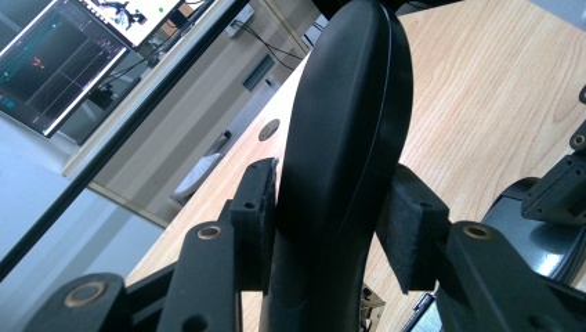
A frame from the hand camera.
Estimate how far from the lens pixel x=501, y=280 is. about 0.2 feet
Quick one: depth of pixel x=98, y=119? about 4.9 feet
Length of the straight line joining pixel x=76, y=251 and pixel x=140, y=137? about 1.8 feet
Quick one: depth of pixel x=219, y=133? about 5.0 feet
